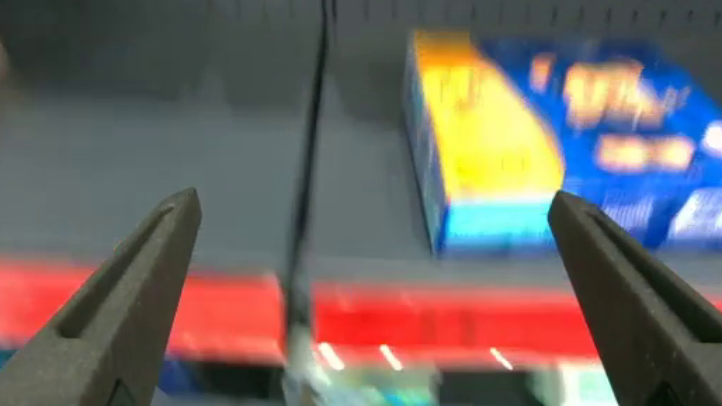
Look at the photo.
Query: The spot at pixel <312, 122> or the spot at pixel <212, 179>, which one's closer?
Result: the spot at pixel <212, 179>
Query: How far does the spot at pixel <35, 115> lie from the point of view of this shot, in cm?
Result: about 31.2 cm
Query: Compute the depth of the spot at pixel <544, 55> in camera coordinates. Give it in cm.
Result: about 29.4 cm
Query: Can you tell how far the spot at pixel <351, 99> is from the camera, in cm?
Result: about 34.9 cm
